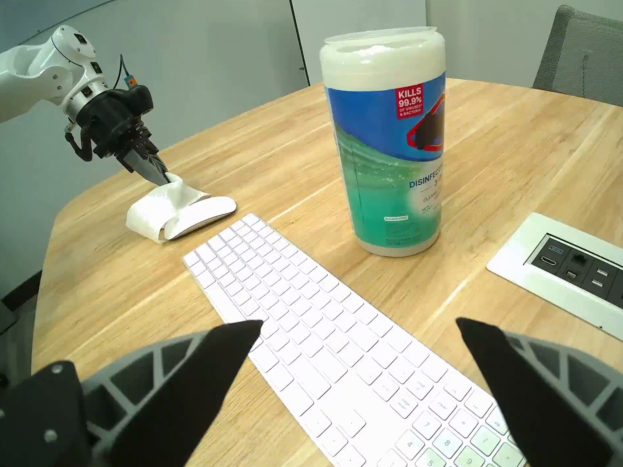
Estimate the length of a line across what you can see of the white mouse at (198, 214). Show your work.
Actual size ≈ 11.0 cm
Edge pixels: (163, 230), (232, 199)
Size in pixels = √((232 − 163)² + (230 − 199)²) = 76 px
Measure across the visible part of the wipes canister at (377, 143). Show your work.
Actual size ≈ 9.7 cm
Edge pixels: (337, 147), (443, 139)
Size in pixels = √((443 − 337)² + (147 − 139)²) = 106 px
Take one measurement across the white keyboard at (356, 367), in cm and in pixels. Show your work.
Actual size ≈ 11.3 cm
Edge pixels: (300, 423), (399, 327)
Size in pixels = √((399 − 300)² + (423 − 327)²) = 138 px
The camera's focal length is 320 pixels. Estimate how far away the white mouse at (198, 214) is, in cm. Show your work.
Depth = focal length × actual size ÷ size in pixels = 320 × 11.0 ÷ 76 = 46.3 cm
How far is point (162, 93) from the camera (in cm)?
163.0
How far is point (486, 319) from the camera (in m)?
0.286
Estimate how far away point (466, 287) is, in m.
0.316
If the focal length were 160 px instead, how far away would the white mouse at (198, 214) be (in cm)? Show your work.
Depth = focal length × actual size ÷ size in pixels = 160 × 11.0 ÷ 76 = 23.2 cm
